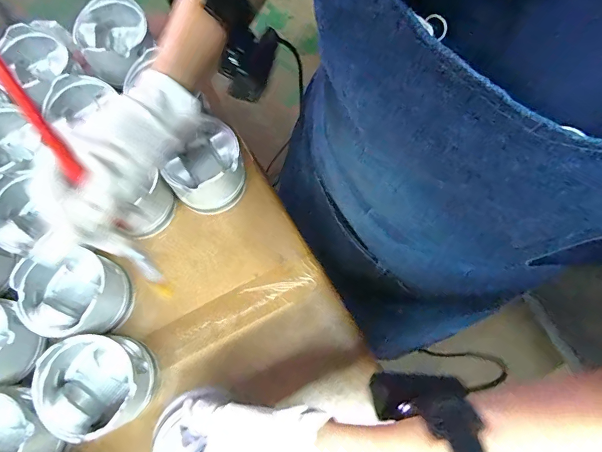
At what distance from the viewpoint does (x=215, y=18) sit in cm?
29.3

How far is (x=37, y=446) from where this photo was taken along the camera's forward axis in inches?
13.99

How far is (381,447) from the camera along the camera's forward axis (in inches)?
9.14

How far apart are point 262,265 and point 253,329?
0.074 meters

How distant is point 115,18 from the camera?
0.500 meters

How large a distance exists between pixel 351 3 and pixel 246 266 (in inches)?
12.92

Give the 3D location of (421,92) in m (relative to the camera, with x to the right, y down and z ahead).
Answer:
(0.052, -0.058, 0.170)

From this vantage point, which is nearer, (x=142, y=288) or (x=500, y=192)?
(x=500, y=192)

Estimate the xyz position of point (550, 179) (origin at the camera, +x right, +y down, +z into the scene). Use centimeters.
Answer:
(9.7, -1.8, 15.7)

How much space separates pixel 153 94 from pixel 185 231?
0.740 feet

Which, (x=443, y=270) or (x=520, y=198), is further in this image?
(x=443, y=270)

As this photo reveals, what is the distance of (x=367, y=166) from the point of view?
0.306 m

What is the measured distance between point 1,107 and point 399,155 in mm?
465

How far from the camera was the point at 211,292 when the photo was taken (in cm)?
44.9

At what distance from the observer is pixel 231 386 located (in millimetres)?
425

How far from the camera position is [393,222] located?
33.8cm

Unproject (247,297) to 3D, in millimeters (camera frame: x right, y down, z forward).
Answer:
(-64, 84, 447)

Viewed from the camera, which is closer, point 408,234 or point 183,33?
point 183,33

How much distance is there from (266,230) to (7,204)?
0.296 meters

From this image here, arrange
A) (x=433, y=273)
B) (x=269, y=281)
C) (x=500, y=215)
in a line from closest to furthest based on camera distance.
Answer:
(x=500, y=215) < (x=433, y=273) < (x=269, y=281)

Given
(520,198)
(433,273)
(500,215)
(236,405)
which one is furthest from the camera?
(433,273)

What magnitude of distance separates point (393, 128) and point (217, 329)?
0.317m

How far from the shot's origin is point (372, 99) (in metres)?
0.216
